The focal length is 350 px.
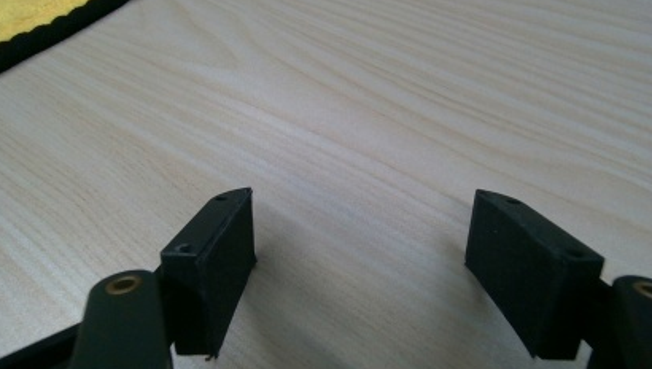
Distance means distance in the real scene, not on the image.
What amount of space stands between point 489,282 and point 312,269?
0.160 ft

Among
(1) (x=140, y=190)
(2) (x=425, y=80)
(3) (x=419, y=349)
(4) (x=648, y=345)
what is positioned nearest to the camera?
(4) (x=648, y=345)

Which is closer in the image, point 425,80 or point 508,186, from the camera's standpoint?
point 508,186

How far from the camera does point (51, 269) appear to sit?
10.5cm

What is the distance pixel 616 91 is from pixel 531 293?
125 millimetres

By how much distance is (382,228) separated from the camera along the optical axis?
4.39 inches

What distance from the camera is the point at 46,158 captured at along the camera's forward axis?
0.414 ft

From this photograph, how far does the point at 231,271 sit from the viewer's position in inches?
2.94

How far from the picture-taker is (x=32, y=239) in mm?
110

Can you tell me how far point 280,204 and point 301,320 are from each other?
0.124ft

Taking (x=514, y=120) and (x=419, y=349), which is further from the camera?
(x=514, y=120)

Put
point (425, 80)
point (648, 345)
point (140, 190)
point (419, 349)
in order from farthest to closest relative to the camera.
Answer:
point (425, 80) > point (140, 190) > point (419, 349) > point (648, 345)

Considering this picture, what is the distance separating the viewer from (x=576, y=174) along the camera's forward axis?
12.2 centimetres

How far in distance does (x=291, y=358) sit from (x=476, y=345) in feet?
0.165

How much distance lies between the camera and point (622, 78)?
0.478ft

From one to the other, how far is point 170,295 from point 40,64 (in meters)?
0.151

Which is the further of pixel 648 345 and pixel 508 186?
pixel 508 186

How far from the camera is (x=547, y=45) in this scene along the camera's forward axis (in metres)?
0.157

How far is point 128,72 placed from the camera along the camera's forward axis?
0.149 meters

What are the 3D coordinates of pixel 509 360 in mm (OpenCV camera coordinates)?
(49, 47, 92)

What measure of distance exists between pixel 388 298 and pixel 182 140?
0.093m

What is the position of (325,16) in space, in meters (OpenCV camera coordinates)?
(0.000, -0.082, 0.169)

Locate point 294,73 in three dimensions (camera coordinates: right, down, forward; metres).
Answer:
(-0.013, -0.047, 0.149)
